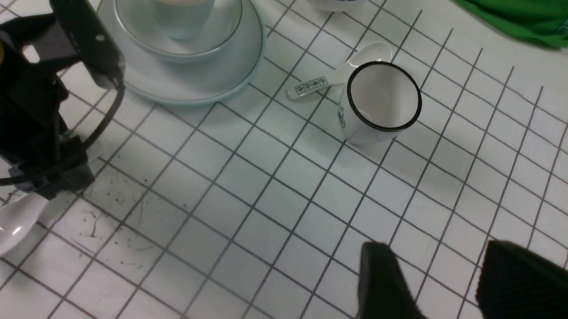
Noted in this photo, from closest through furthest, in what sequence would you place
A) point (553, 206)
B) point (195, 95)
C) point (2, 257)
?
1. point (2, 257)
2. point (195, 95)
3. point (553, 206)

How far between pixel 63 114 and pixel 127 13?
0.121m

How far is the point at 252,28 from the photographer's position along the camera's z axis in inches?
18.57

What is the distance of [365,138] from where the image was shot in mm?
419

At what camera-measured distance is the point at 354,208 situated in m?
0.443

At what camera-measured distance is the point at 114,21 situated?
430 mm

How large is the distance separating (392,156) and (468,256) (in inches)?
5.49

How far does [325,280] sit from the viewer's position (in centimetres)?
41.1

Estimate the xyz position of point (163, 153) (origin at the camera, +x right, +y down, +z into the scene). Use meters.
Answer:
(-0.132, -0.013, 0.418)

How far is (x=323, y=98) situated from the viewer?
0.480 metres

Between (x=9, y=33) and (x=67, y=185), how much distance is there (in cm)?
13.2

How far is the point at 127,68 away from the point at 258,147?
158 millimetres

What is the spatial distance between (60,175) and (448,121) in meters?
0.429

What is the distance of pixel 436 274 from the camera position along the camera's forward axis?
0.437 m

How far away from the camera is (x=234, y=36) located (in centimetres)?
42.0

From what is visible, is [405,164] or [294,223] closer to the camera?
[294,223]

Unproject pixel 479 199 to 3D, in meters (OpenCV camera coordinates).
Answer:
(0.222, 0.038, 0.479)

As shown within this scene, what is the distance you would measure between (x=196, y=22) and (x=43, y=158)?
0.643 ft

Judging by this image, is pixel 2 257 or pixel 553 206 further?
pixel 553 206

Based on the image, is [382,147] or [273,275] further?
[382,147]

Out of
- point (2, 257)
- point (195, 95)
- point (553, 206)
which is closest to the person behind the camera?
point (2, 257)

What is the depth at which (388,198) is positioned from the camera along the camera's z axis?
0.455m

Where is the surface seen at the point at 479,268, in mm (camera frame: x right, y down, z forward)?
(209, 113, 449)
